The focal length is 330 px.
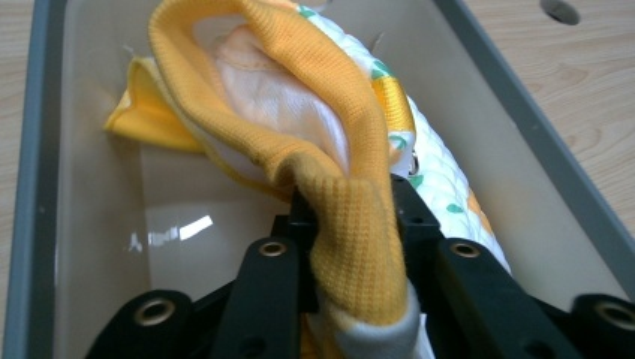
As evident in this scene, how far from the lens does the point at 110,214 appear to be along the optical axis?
0.139m

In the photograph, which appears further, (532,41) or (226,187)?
(532,41)

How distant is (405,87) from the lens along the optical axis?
22.6 centimetres

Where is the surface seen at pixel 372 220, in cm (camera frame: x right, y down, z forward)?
(1.1, 0.8, 6.5)

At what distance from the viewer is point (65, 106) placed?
120mm

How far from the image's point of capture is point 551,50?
328 mm

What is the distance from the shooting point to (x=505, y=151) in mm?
160

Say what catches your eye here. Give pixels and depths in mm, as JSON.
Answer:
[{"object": "yellow-trimmed garment", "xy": [352, 225], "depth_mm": 65}]

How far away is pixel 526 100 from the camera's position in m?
0.147

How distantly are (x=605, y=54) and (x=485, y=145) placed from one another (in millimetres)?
298

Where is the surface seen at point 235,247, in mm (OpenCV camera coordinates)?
(-46, 38, 182)

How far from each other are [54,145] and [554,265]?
205 mm

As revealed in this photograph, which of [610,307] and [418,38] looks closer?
[610,307]

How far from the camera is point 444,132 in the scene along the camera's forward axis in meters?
0.198

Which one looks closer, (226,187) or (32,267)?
(32,267)

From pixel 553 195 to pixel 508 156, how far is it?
0.027 metres

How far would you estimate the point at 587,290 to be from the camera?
0.133 metres

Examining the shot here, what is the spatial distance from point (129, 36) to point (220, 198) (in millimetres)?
102
